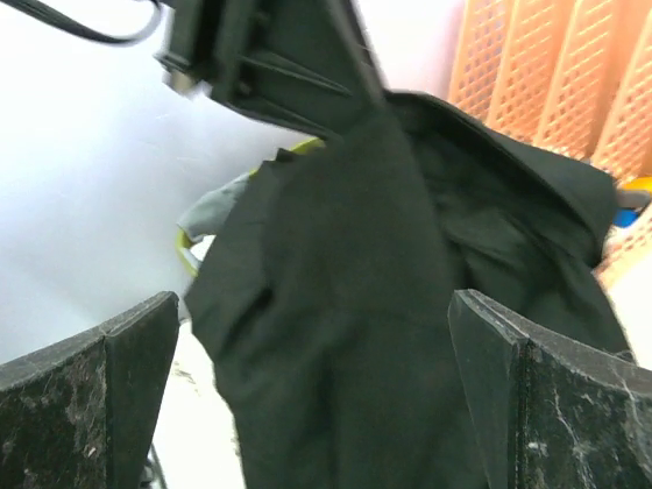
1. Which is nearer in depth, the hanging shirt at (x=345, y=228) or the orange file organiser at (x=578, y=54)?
The hanging shirt
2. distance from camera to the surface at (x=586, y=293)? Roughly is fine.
24 cm
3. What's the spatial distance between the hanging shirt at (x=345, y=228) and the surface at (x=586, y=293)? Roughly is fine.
13 cm
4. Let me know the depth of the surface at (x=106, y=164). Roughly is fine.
53 cm
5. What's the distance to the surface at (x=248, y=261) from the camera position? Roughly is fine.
37 cm
